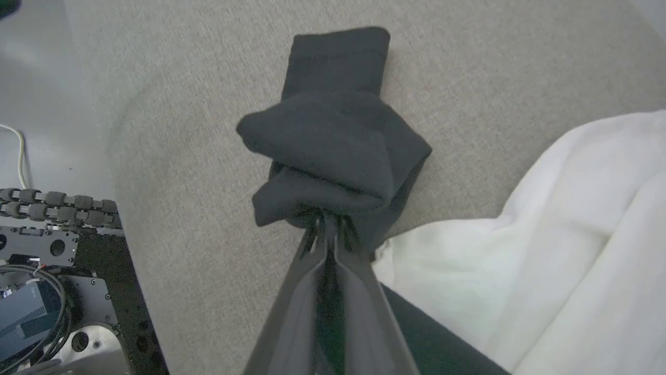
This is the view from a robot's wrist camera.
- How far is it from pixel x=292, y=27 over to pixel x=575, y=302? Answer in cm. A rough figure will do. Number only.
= 24
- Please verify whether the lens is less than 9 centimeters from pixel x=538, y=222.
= no
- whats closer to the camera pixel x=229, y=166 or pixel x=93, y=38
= pixel x=229, y=166
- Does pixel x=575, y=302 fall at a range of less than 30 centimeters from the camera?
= yes
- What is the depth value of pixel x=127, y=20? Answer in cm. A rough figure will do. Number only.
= 20
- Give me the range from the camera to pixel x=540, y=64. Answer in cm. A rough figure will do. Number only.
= 17
